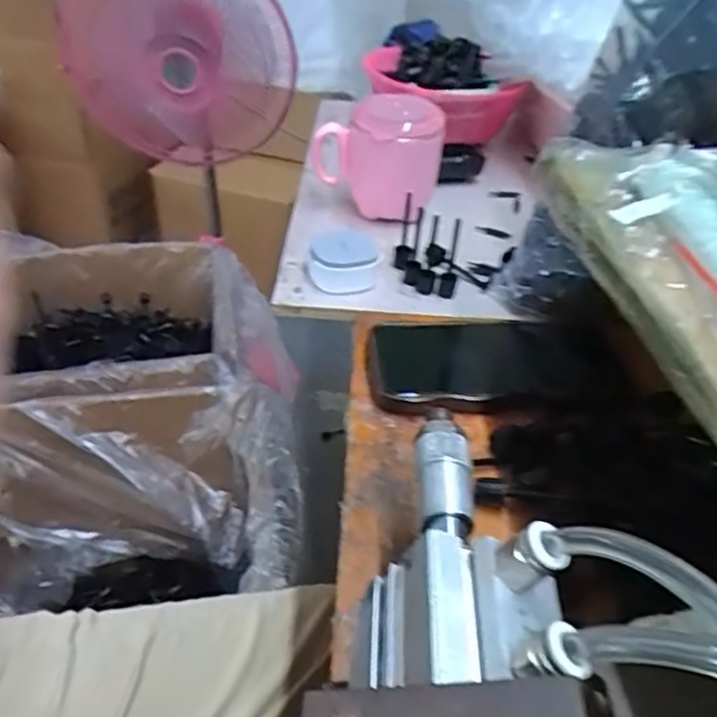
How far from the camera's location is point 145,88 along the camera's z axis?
1.00 metres

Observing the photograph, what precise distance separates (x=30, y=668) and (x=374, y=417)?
0.26 m

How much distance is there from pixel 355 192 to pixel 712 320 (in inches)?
16.04

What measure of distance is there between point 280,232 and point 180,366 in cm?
84.6

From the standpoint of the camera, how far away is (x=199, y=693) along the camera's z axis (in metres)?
0.41

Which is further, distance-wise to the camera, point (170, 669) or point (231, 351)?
point (231, 351)

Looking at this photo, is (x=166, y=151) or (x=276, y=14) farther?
(x=166, y=151)

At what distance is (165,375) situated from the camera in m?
0.81

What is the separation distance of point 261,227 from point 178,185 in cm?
22.9

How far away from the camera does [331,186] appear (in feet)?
1.92

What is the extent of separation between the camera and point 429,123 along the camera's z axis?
53.2 cm

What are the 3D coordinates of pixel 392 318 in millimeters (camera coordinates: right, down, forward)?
(25, -29, 455)

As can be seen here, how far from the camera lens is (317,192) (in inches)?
23.48

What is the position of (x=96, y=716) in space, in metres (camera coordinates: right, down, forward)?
(-0.159, 0.216, 0.383)

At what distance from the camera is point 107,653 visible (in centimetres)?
40.6

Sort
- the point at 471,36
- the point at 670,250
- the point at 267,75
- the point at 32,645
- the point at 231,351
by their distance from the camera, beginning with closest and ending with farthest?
the point at 670,250, the point at 32,645, the point at 471,36, the point at 231,351, the point at 267,75

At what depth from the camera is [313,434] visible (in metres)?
1.36

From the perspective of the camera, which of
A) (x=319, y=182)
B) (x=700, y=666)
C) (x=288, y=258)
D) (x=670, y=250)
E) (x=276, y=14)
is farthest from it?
(x=276, y=14)

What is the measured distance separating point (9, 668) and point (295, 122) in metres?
0.98

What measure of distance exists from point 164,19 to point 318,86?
0.68 meters

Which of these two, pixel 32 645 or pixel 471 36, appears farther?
pixel 471 36

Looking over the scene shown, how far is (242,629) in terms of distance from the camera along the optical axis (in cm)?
44.4

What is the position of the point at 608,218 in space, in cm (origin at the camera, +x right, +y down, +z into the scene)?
(11.1, -6.2, 28.1)
